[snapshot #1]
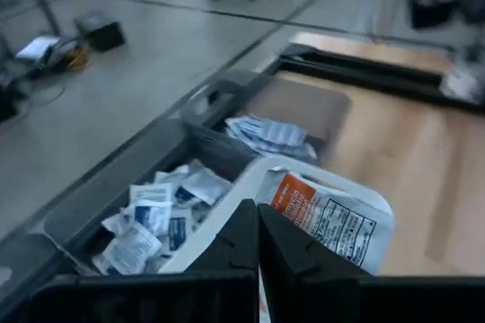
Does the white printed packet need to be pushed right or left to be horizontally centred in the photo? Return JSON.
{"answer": "right"}
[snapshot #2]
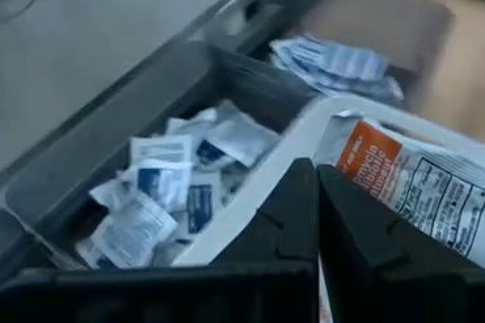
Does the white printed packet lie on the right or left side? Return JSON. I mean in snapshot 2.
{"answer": "left"}
